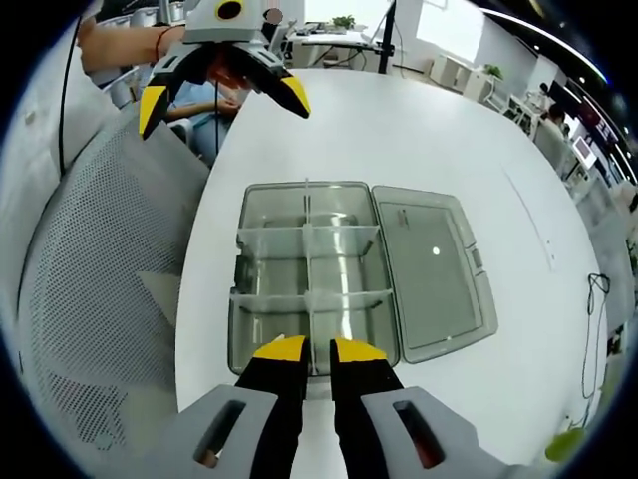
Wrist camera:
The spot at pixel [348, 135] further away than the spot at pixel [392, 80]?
no
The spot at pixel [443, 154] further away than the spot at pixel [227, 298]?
yes
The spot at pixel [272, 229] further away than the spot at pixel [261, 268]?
no
